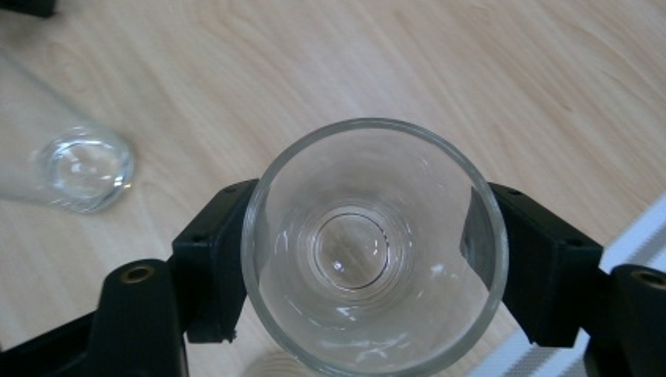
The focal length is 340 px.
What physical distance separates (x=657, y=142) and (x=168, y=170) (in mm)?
358

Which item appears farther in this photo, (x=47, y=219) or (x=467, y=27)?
(x=467, y=27)

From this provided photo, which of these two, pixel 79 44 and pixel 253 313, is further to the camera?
pixel 79 44

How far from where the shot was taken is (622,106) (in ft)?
0.86

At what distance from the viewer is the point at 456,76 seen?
0.26m

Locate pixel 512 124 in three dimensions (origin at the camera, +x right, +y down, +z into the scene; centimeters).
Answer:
(13.4, -4.7, 25.3)

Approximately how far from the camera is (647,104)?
265 millimetres

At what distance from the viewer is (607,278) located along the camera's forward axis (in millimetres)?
68

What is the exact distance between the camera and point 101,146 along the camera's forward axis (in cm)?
22.4

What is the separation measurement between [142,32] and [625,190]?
1.221 feet

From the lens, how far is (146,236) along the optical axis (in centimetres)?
21.7

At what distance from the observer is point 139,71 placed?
24.2 centimetres

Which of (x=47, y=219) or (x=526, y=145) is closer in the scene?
(x=47, y=219)

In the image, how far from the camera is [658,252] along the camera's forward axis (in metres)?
0.24

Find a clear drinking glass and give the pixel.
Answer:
(373,244)

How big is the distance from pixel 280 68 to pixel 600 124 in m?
0.25

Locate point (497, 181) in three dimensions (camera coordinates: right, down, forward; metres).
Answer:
(0.117, -0.005, 0.242)

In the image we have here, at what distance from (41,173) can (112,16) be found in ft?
0.41
